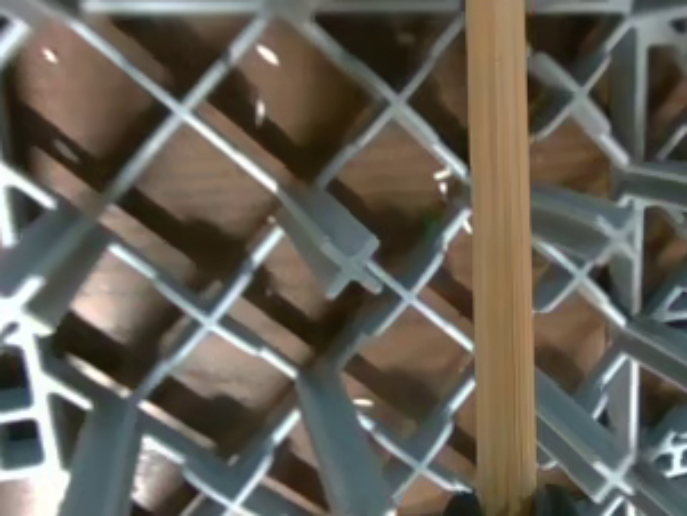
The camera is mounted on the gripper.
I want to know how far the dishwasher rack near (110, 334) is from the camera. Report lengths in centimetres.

The camera is 22.0 cm from the dishwasher rack near (110, 334).

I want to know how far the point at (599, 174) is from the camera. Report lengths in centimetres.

I'd say 23.0 cm.

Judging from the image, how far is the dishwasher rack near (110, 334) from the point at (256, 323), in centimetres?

Around 3.9 cm.

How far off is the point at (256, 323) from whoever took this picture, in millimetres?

That's 224 mm.

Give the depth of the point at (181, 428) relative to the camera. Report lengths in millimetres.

229 mm.

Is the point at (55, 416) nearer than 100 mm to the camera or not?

No.

